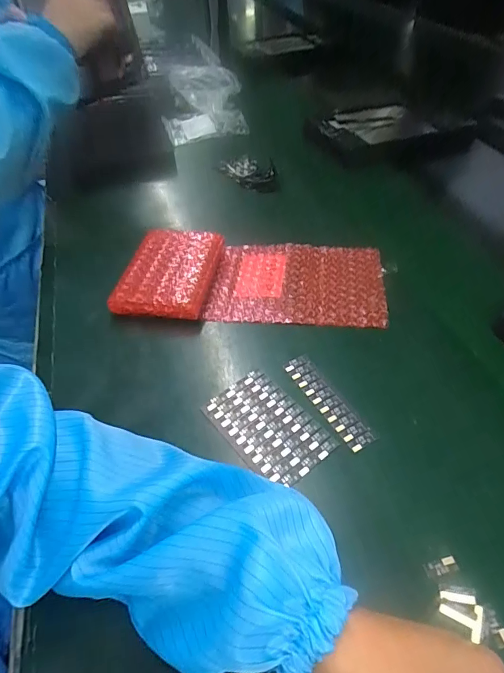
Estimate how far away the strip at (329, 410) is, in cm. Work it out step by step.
Edges: (291, 360), (366, 446)
Actual span ~ 9.6 cm
Span in the image = sqrt((366 - 291)**2 + (446 - 360)**2) = 114 px
Focal length ~ 420 px
Distance from the camera = focal length * actual span / span in the image = 420 * 9.6 / 114 = 35.4 cm
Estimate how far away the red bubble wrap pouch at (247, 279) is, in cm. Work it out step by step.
Edges: (118, 279), (386, 293)
Actual span ~ 28.6 cm
Span in the image = sqrt((386 - 118)**2 + (293 - 279)**2) = 268 px
Distance from the camera = focal length * actual span / span in the image = 420 * 28.6 / 268 = 44.8 cm
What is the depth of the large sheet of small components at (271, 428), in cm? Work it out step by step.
Edges: (224, 389), (310, 471)
Actual span ~ 9.6 cm
Span in the image = sqrt((310 - 224)**2 + (471 - 389)**2) = 119 px
Distance from the camera = focal length * actual span / span in the image = 420 * 9.6 / 119 = 33.9 cm
